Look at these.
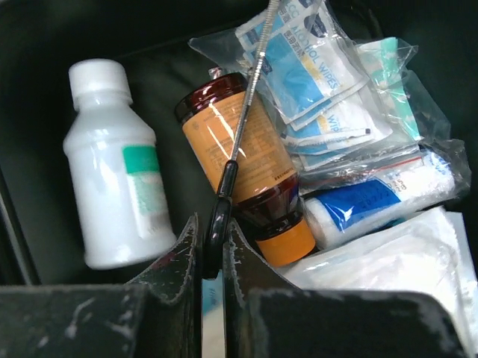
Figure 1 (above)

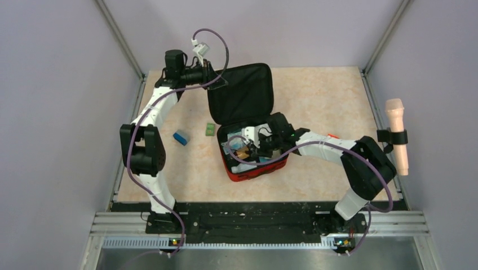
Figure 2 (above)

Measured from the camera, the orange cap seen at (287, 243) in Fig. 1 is 0.16 m away.
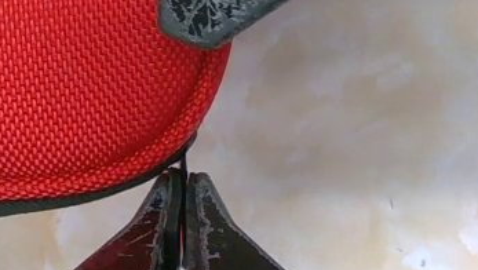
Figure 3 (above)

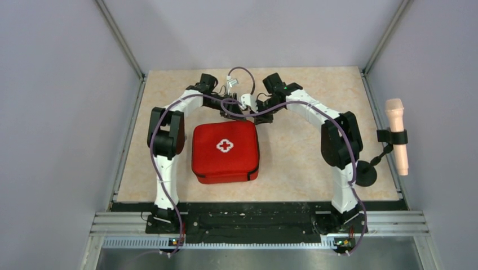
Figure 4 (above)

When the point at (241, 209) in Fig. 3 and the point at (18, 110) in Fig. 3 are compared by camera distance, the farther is the point at (241, 209) in Fig. 3.
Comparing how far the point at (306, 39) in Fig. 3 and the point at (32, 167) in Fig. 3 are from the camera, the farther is the point at (306, 39) in Fig. 3.
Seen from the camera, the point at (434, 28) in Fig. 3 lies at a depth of 0.23 m.
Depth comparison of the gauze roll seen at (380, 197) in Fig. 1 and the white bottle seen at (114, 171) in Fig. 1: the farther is the gauze roll.
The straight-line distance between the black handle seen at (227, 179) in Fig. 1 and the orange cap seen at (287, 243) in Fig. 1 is 0.05 m.
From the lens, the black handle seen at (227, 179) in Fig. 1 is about 0.13 m away.
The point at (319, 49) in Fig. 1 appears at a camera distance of 0.17 m.
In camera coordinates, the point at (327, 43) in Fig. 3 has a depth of 0.23 m.
